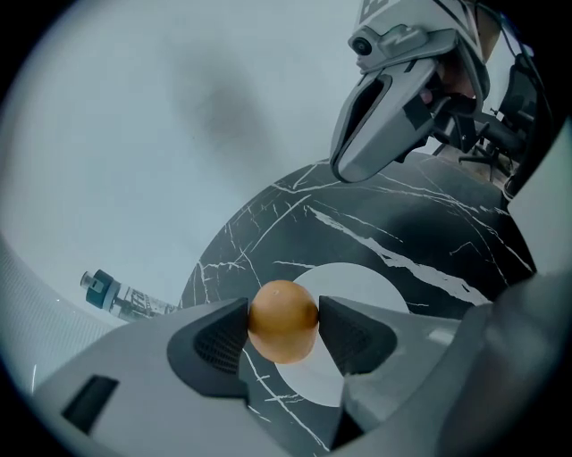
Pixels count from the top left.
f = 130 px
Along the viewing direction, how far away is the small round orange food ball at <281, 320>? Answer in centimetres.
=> 7.9 cm
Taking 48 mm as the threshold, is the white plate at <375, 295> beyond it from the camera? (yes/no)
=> yes
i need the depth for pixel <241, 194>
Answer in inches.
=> 19.4 in
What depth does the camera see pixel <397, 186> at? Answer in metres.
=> 0.175 m
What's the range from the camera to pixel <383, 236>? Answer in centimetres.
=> 15.1 cm
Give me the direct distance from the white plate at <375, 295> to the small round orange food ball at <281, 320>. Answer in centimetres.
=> 10.3 cm
